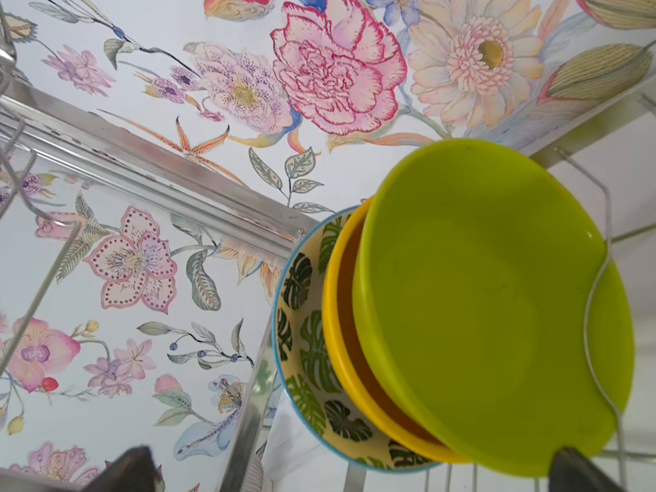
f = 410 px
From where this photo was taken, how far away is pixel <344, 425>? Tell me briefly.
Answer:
7.0in.
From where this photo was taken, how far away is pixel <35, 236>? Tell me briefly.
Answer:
26.5in.
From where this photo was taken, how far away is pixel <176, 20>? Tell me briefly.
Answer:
15.0in.
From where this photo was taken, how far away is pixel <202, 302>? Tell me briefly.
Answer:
29.3in.
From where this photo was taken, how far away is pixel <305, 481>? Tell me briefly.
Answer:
19.1in.
